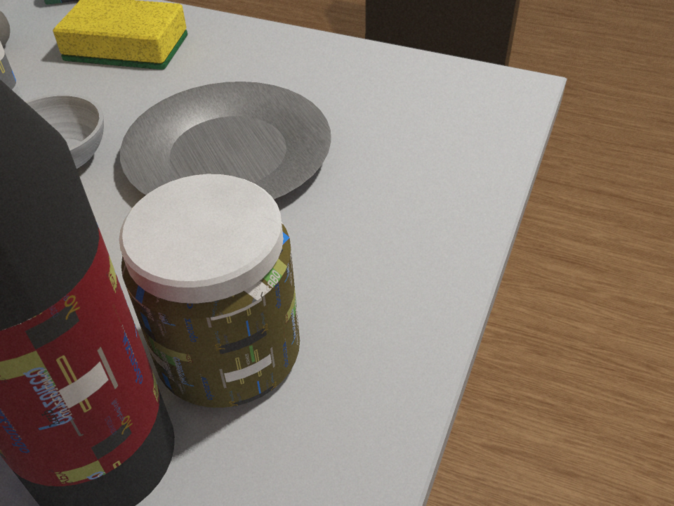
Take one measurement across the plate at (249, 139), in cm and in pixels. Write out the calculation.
Real span ≈ 15.8 cm
Edges: (124, 136), (330, 142)
Span in pixels = √((330 − 124)² + (142 − 136)²) = 206 px
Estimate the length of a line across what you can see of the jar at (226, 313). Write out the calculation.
Real span ≈ 12.4 cm
Edges: (177, 179), (257, 398)
Span in pixels = √((257 − 177)² + (398 − 179)²) = 233 px
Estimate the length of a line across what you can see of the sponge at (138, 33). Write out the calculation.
Real span ≈ 11.4 cm
Edges: (54, 27), (185, 37)
Span in pixels = √((185 − 54)² + (37 − 27)²) = 131 px
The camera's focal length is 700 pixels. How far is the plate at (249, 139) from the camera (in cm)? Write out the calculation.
Distance from the camera = focal length × real span ÷ span in pixels = 700 × 15.8 ÷ 206 = 53.7 cm
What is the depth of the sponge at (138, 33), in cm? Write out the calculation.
Distance from the camera = focal length × real span ÷ span in pixels = 700 × 11.4 ÷ 131 = 60.9 cm
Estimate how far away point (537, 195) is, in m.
1.568
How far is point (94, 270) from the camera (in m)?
0.255
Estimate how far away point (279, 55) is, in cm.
63.5
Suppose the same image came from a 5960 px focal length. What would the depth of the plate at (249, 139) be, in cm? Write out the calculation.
Distance from the camera = focal length × real span ÷ span in pixels = 5960 × 15.8 ÷ 206 = 457.1 cm
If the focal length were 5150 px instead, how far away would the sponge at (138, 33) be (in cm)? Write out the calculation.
Distance from the camera = focal length × real span ÷ span in pixels = 5150 × 11.4 ÷ 131 = 448.2 cm
